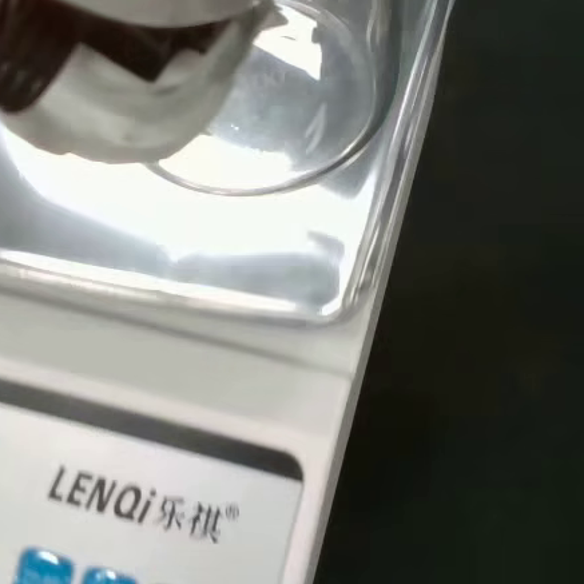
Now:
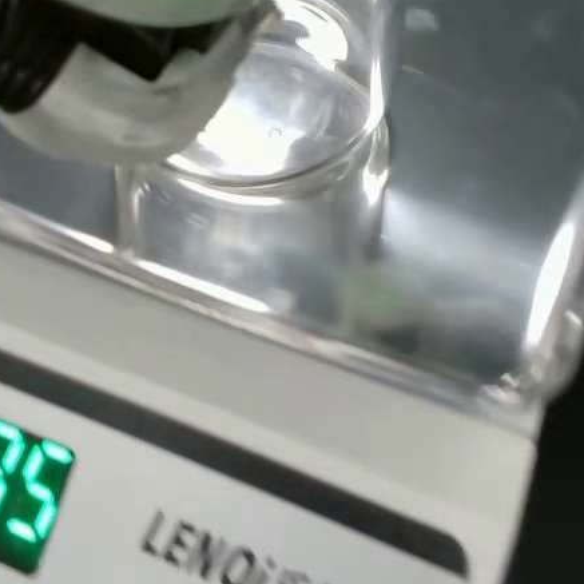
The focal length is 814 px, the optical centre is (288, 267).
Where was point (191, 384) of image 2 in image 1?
[78, 368]
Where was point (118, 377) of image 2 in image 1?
[17, 369]
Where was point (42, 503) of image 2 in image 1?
out of view
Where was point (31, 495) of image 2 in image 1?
out of view
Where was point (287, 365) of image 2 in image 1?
[157, 345]
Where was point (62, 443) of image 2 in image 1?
out of view
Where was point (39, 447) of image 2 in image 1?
out of view
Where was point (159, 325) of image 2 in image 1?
[49, 324]
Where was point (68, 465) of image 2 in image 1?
out of view
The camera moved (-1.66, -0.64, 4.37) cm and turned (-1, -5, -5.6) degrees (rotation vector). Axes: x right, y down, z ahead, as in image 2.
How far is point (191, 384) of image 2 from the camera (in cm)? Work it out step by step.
Same point in image 1: (78, 368)
Lens distortion: small
Corrected for the turn = (78, 368) rotated by (1, 5, 5.6) degrees = (145, 335)
Parallax in y = 335 - 384 = -49 px
Pixels from centre = 335 - 267 = 68 px
Depth = (focal length × move down - pixels from centre × move ahead) / parallax = (814 × (-0.64) - 68 × 4.37) / (-49) = (-520.96 - 297.16) / (-49) = -818.12 / (-49) = 16.7 cm
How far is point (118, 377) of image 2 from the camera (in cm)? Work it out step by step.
Same point in image 1: (17, 369)
Lens distortion: small
Corrected for the turn = (17, 369) rotated by (1, 5, 5.6) degrees = (87, 329)
Parallax in y = 329 - 377 = -48 px
Pixels from centre = 329 - 267 = 62 px
Depth = (focal length × move down - pixels from centre × move ahead) / parallax = (814 × (-0.64) - 62 × 4.37) / (-48) = (-520.96 - 270.94) / (-48) = -791.9 / (-48) = 16.5 cm
